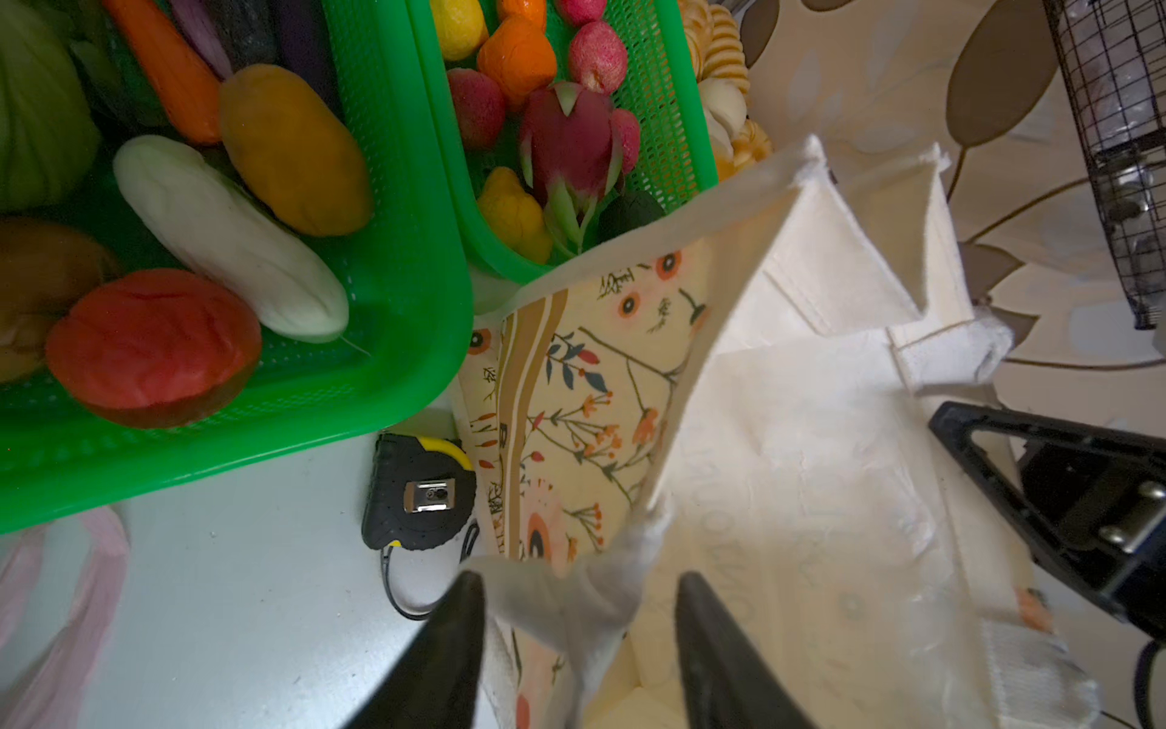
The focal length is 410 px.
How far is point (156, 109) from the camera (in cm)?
23.0
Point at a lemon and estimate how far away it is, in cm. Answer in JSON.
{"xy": [457, 25], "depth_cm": 31.5}
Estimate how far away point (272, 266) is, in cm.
22.8
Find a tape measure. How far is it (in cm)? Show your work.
Location: (419, 499)
Opposite edges: (370, 488), (473, 504)
Size in the image = √((473 − 370)² + (504 − 488)²) = 104 px
Real size ≈ 6.7 cm
Distance from the camera = focal length × real size / size in the image = 410 × 6.7 / 104 = 26.4 cm
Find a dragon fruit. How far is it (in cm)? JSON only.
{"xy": [571, 138], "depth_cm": 31.1}
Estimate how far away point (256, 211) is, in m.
0.228
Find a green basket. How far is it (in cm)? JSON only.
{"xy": [662, 126], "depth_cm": 41.0}
